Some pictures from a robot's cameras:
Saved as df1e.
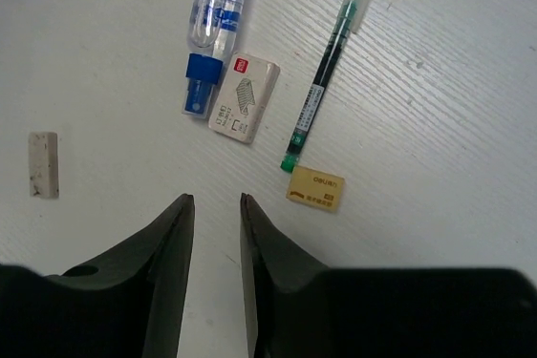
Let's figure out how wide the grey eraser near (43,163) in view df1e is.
0.9 inches.
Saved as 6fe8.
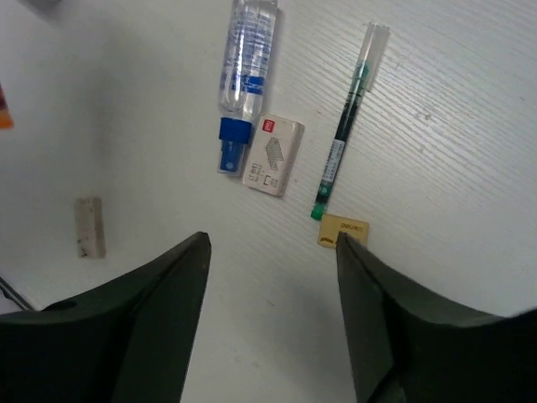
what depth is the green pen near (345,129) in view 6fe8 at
10.1 inches.
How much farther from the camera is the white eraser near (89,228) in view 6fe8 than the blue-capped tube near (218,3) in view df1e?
2.8 inches.
